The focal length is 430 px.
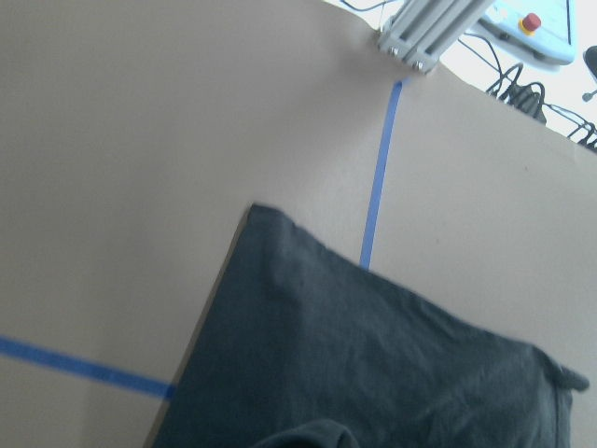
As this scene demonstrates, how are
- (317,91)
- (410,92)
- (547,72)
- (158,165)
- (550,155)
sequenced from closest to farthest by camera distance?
(158,165)
(317,91)
(410,92)
(550,155)
(547,72)

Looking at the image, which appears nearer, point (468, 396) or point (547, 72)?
point (468, 396)

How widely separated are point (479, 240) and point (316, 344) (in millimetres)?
217

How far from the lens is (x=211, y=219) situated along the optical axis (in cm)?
34.4

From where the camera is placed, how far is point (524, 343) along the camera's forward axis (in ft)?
1.376

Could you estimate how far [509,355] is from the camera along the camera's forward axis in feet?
1.327

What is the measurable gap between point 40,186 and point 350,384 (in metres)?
0.270

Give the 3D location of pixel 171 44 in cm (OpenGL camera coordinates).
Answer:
(-11.3, 16.1, -38.2)

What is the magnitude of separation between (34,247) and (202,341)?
12.9 cm

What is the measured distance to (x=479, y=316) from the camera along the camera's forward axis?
16.21 inches

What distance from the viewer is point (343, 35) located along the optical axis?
1.513 ft

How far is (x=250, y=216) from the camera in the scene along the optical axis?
1.166ft

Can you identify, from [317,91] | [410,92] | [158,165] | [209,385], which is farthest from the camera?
[410,92]

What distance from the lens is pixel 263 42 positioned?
42.0cm

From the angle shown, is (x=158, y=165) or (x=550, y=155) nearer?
(x=158, y=165)

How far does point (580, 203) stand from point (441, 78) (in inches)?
9.01

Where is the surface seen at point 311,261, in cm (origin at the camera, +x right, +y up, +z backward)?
(1.0, -2.9, -35.9)

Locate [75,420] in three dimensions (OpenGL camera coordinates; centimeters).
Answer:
(-13.8, -12.0, -26.7)

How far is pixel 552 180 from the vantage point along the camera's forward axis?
0.518 m

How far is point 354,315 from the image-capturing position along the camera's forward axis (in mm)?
357

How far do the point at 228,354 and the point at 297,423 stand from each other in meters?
0.070

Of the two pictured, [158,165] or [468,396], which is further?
[468,396]

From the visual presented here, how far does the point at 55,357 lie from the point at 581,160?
61.0cm
